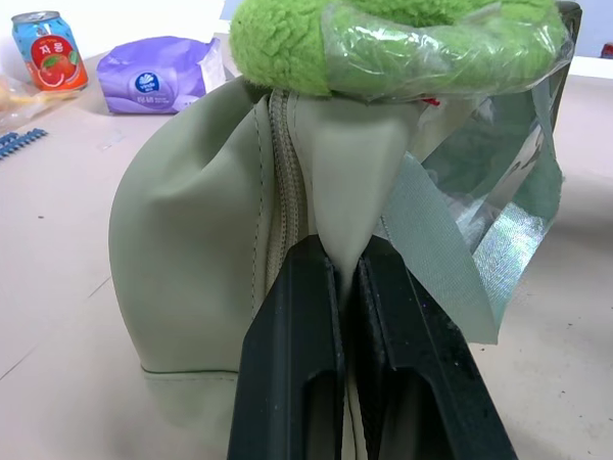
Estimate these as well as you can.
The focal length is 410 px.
Q1. What depth would a depth sensor at the camera report for the surface at column 182, row 121?
(A) 165 millimetres
(B) 110 millimetres
A1. B

Q2. Is distance camera to the surface at column 191, row 151 smaller than 300 millimetres?
(A) No
(B) Yes
A2. B

Q3. How far do you reckon the surface at column 218, row 330 is from the surface at column 20, row 373?
(A) 316 millimetres
(B) 82 millimetres
(C) 622 millimetres
(D) 161 millimetres
A3. D

